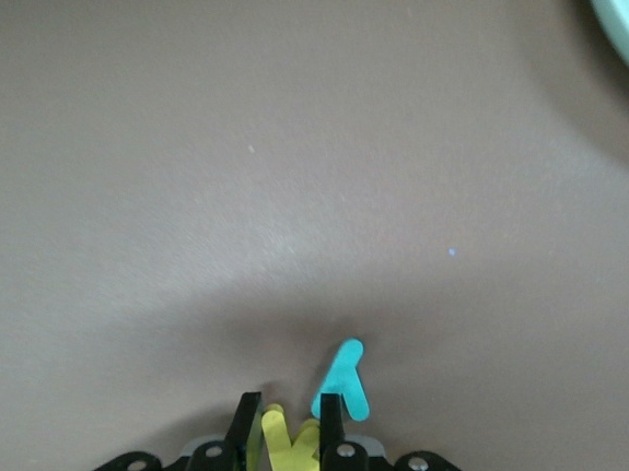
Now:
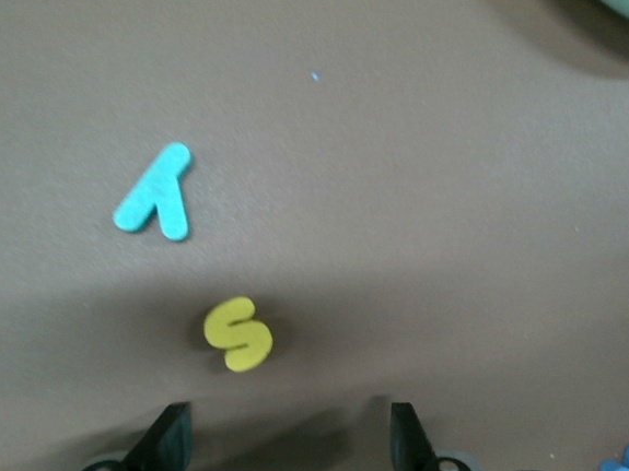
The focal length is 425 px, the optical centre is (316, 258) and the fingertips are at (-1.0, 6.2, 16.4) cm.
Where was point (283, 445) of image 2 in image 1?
out of view
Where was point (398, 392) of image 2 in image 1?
out of view
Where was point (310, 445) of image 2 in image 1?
out of view
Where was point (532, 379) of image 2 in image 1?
out of view
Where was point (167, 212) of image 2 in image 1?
[352, 399]
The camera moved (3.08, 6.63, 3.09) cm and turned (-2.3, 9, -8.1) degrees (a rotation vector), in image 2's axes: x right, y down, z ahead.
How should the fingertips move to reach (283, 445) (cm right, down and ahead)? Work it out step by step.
In image 1: out of view, so can't triangulate
Estimated depth: about 15.8 cm
Right of the camera = (x - centre x) * depth / focal length = (283 - 316) * 15.8 / 425 = -1.2 cm
Down from the camera = (y - centre y) * depth / focal length = (445 - 258) * 15.8 / 425 = 7.0 cm
From the fingertips = (right, down, depth) - fingertips = (-1.2, 7.0, 15.8) - (-1.0, 6.2, 16.4) = (-0.2, 0.8, -0.6) cm
Between the fingers? yes
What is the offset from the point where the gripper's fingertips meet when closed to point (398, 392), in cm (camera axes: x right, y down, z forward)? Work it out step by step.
In image 1: out of view, so can't triangulate
Estimated depth: about 16.9 cm
Right of the camera = (x - centre x) * depth / focal length = (398 - 316) * 16.9 / 425 = 3.3 cm
Down from the camera = (y - centre y) * depth / focal length = (392 - 258) * 16.9 / 425 = 5.3 cm
From the fingertips = (right, down, depth) - fingertips = (3.3, 5.3, 16.9) - (-1.0, 6.2, 16.4) = (4.3, -0.9, 0.5) cm
Between the fingers? maybe
